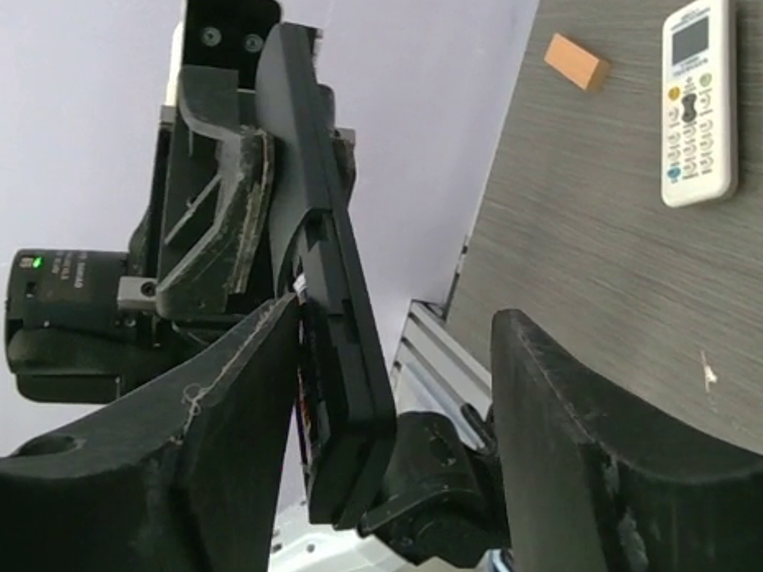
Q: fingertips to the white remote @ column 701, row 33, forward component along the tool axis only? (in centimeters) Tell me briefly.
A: The white remote: 29.4 cm.
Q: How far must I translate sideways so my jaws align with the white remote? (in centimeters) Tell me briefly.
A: Roughly 18.3 cm to the right.
